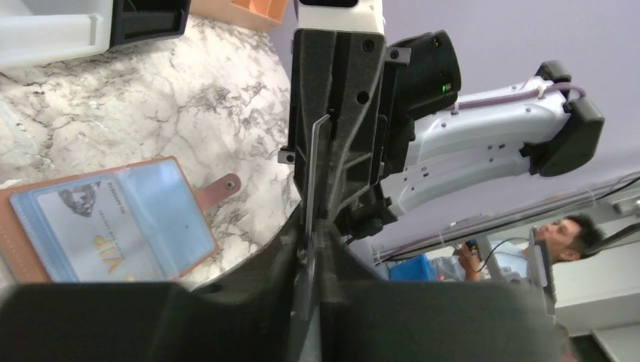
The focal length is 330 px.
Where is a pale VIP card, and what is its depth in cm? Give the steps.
Pixel: (87, 211)
Edge pixels: (66, 255), (134, 220)
Size in pixels = √((134 − 66)² + (255 − 220)²) = 76 px
Actual size ≈ 5.0 cm
Distance = focal length × actual size / size in pixels = 330 × 5.0 / 76 = 21.7 cm
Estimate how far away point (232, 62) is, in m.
0.514
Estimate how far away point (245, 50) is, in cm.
57.7
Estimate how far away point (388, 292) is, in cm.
3.3
